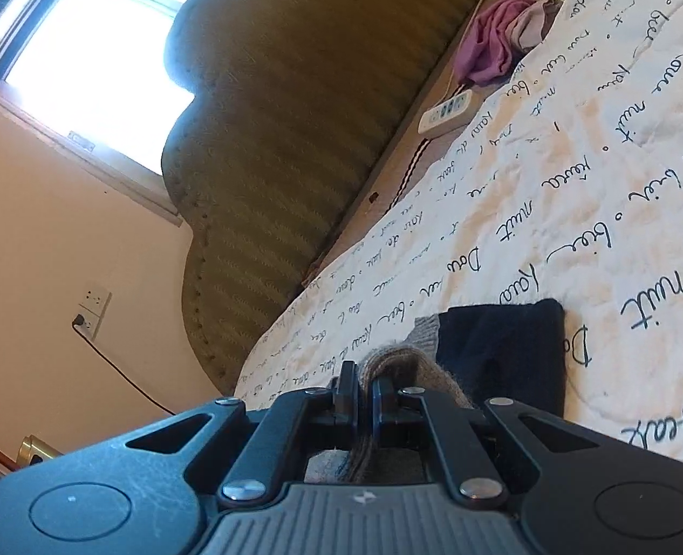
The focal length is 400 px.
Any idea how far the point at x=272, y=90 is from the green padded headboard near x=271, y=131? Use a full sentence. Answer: As the crow flies, the point at x=272, y=90 to the green padded headboard near x=271, y=131 is 0.124 metres.
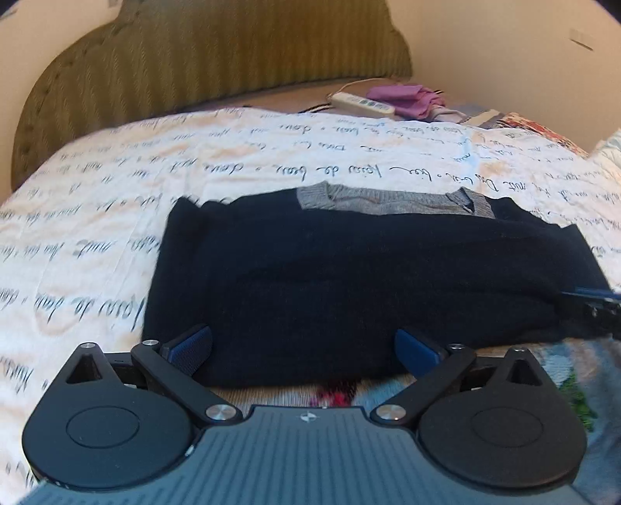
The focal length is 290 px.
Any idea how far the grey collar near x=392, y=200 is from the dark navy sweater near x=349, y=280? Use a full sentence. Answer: As the crow flies, the grey collar near x=392, y=200 to the dark navy sweater near x=349, y=280 is 0.126 metres.
